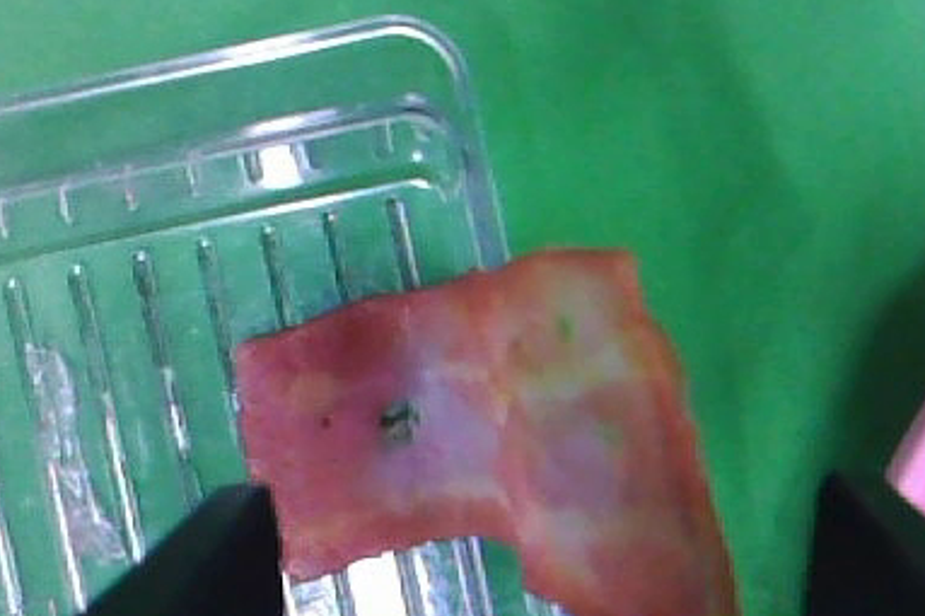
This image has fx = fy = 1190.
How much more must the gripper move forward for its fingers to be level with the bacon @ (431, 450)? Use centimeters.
Looks like 7.9cm.
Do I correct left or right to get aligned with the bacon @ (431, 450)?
That's left.
